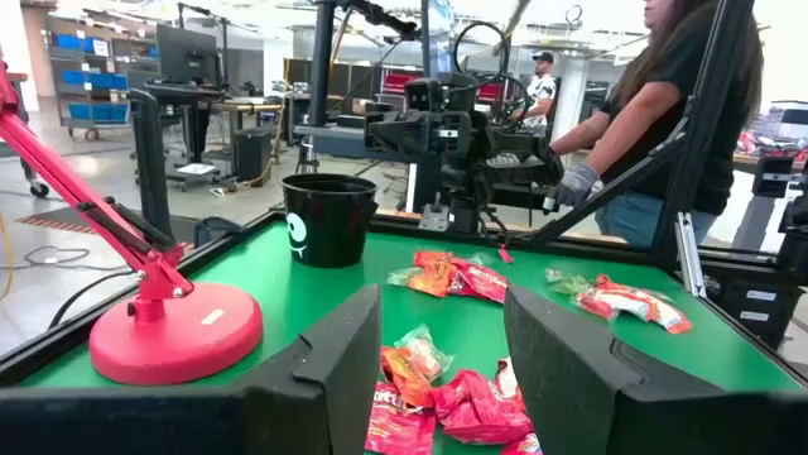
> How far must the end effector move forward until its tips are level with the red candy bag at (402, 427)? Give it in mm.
144 mm.
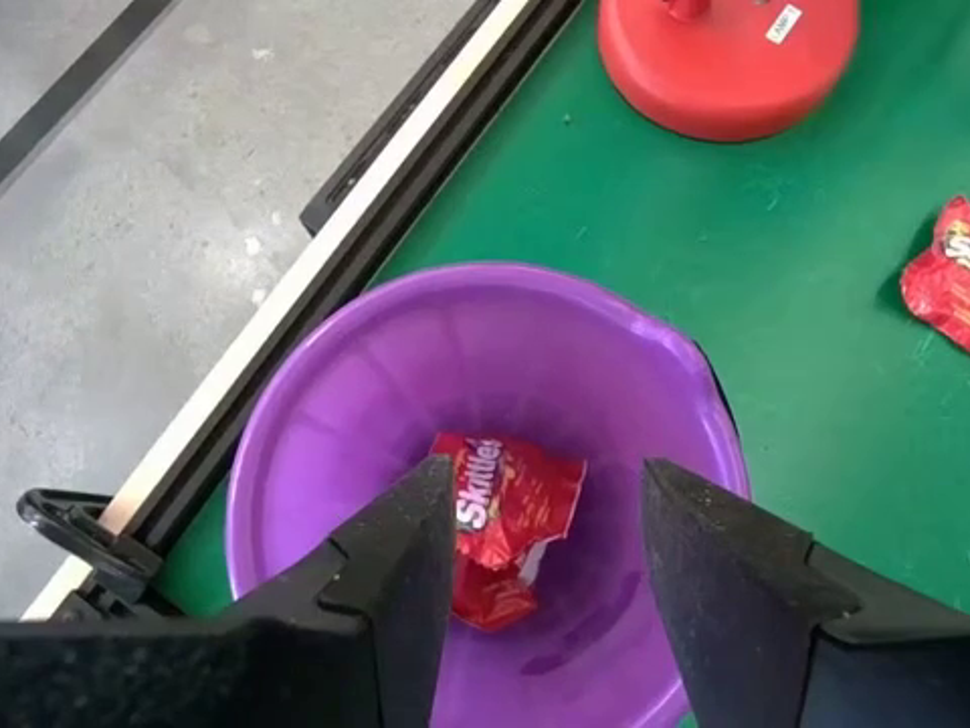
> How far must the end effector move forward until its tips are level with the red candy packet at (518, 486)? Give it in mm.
166 mm.
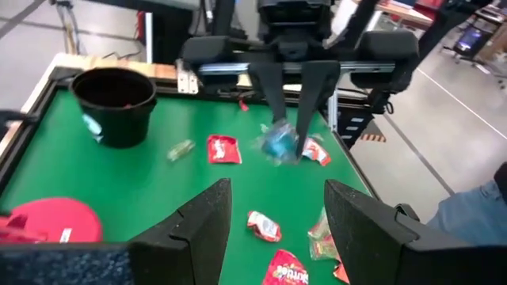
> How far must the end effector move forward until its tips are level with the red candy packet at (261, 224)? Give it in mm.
291 mm.
